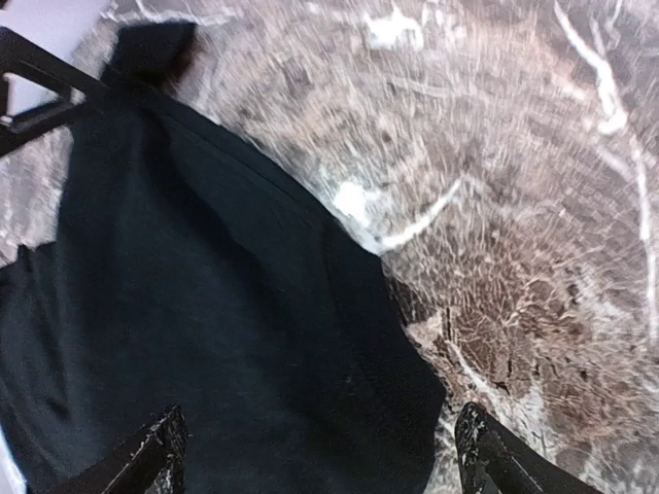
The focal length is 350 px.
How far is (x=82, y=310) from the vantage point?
0.174 meters

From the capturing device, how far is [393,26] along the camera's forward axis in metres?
0.160

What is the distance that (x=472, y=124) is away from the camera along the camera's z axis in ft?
0.448

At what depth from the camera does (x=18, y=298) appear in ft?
0.801

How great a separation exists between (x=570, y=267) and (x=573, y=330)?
0.025m

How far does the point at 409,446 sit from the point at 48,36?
0.571m

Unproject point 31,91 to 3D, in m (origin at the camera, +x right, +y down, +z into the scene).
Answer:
(-0.392, -0.212, 0.334)

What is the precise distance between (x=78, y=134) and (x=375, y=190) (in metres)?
0.235

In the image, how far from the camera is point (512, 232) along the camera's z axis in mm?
123

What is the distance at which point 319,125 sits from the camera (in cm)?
16.4

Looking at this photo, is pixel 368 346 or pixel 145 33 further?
pixel 145 33

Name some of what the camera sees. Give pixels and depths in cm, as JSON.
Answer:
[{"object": "black cloth", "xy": [228, 309], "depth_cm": 15.6}]

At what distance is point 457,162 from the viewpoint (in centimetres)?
13.6

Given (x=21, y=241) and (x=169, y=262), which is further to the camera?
(x=21, y=241)

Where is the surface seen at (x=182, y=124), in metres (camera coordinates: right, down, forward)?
(-0.084, -0.076, 0.196)

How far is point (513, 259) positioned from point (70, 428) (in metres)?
0.280

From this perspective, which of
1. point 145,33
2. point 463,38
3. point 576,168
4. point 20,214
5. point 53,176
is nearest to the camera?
point 576,168

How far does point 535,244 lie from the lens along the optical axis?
0.119 meters
